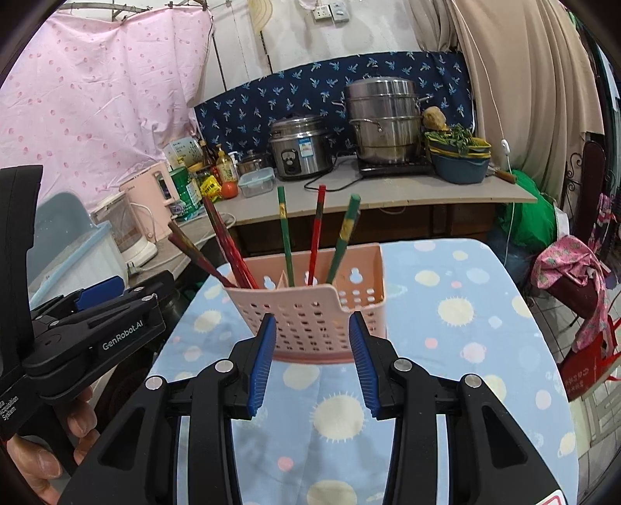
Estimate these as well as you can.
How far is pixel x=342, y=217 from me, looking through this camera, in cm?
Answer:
78.8 centimetres
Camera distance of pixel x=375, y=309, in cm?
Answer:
25.4 centimetres
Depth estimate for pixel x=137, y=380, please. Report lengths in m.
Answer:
0.541 metres
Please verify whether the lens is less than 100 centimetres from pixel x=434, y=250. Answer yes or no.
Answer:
yes
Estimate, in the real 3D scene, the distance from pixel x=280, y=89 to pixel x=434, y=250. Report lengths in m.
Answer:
1.034 metres
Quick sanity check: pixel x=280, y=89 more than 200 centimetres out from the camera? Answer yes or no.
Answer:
no
